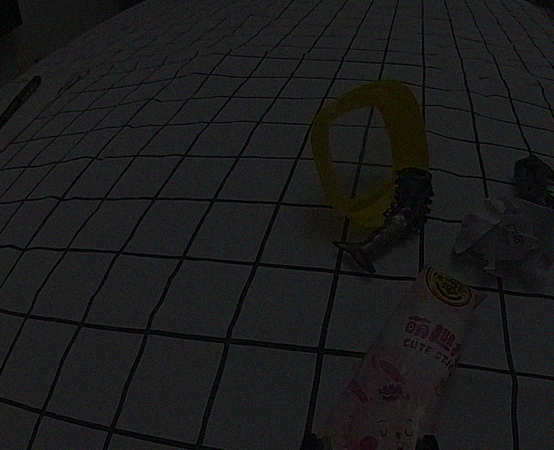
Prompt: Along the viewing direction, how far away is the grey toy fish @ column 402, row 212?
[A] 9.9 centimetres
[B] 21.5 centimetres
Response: B

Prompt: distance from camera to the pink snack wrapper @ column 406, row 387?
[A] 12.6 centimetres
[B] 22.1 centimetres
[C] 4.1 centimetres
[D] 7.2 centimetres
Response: A

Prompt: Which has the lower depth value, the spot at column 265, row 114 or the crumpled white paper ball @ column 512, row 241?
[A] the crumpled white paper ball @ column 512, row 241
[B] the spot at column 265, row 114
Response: A

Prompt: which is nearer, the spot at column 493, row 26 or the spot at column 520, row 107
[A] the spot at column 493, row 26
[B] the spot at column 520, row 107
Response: B

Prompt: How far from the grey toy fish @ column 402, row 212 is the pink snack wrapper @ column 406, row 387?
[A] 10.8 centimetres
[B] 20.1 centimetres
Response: A

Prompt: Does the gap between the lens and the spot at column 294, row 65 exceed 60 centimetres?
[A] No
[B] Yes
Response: A

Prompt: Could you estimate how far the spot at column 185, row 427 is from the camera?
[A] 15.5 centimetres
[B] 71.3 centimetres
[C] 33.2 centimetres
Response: A

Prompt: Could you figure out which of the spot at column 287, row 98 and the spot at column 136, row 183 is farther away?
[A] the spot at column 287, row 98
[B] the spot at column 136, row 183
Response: A

